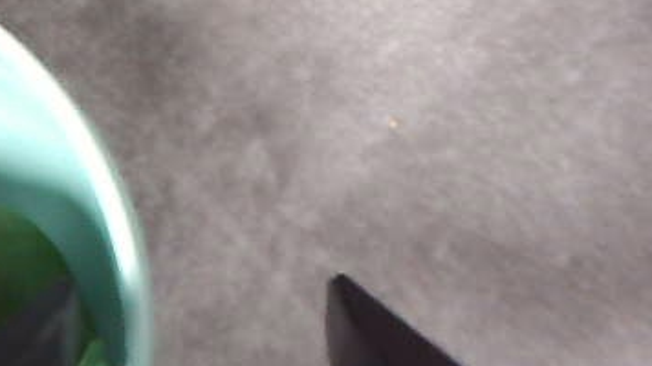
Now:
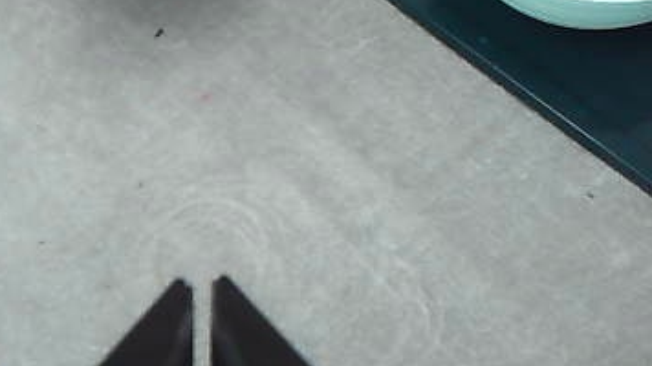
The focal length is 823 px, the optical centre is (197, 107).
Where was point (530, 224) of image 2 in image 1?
[577, 178]
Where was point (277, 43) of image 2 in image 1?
out of view
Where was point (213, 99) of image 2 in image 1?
out of view
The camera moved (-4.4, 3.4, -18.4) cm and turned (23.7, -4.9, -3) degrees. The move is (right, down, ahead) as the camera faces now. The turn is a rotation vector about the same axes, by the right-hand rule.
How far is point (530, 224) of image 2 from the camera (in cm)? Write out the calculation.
In image 1: (577, 178)
Lens distortion: small
Without the rotation = (577, 178) rotated by (-23.7, 4.9, 3) degrees = (716, 598)
Disparity in y = 598 - 224 = 374 px
Pixels from centre = 598 - 107 = 491 px
Depth = (focal length * move down - pixels from centre * move ahead) / disparity = (823 * 3.4 - 491 * (-18.4)) / 374 = (2798.2 - (-9034.4)) / 374 = 11832.6 / 374 = 31.6 cm
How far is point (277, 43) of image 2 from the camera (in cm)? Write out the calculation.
In image 1: out of view, so can't triangulate
Depth ~ 37.7 cm
